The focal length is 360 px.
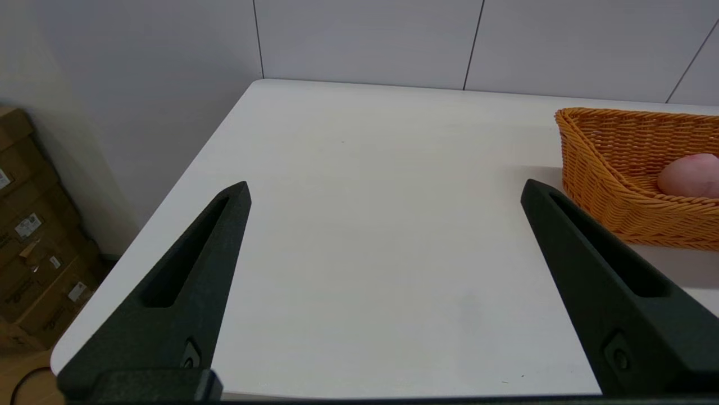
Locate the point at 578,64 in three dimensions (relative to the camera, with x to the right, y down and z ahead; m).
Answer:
(0.408, -0.272, 0.686)

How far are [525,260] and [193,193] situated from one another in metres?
0.387

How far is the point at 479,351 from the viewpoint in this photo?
0.298 meters

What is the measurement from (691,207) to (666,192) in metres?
0.161

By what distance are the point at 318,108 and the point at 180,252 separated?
579 millimetres

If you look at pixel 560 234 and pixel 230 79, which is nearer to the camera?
pixel 560 234

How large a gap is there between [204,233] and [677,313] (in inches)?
4.16

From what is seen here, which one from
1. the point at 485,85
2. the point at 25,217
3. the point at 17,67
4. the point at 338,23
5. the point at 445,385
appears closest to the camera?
the point at 445,385

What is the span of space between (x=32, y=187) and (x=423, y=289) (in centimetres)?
107.3

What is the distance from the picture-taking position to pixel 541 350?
301 mm

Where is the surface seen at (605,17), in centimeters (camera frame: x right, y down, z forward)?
(42.2, -33.3, 62.9)

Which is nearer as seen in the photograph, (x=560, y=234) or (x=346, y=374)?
(x=560, y=234)

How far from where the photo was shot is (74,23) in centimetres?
68.8

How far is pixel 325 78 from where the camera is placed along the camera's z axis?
72.5cm

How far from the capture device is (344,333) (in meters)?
0.306

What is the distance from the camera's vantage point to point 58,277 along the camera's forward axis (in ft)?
3.361

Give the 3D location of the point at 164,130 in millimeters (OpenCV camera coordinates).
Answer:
(-463, -178, 831)

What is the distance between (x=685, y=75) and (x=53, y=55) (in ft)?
4.143

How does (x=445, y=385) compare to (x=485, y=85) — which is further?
(x=485, y=85)

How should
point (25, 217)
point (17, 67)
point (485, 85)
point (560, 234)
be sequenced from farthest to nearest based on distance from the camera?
point (25, 217)
point (17, 67)
point (485, 85)
point (560, 234)

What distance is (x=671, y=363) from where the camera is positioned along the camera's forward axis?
64 millimetres

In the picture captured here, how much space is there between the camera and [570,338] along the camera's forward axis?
1.020 feet

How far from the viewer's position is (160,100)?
30.84 inches
